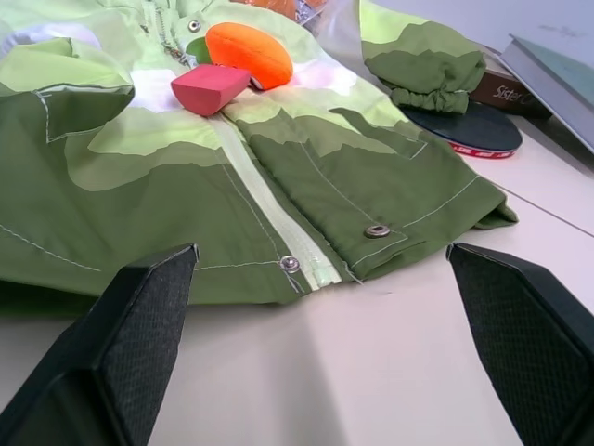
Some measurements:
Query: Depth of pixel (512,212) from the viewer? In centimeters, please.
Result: About 26.1 centimeters
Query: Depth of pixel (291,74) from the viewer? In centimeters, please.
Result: About 37.5 centimeters
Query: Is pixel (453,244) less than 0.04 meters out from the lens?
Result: No
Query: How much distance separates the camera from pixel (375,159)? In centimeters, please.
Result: About 27.0 centimeters
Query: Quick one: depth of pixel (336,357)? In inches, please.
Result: About 6.2 inches
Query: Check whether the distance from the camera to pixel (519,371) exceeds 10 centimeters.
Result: No
